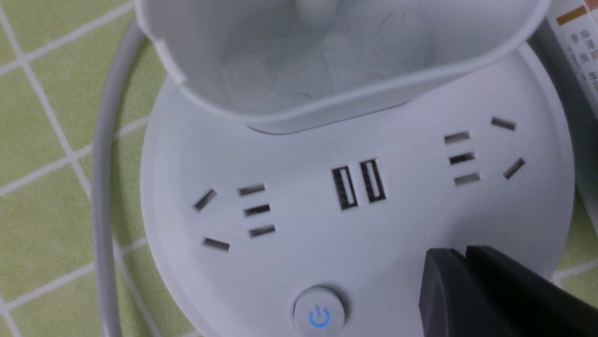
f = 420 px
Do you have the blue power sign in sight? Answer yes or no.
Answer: yes
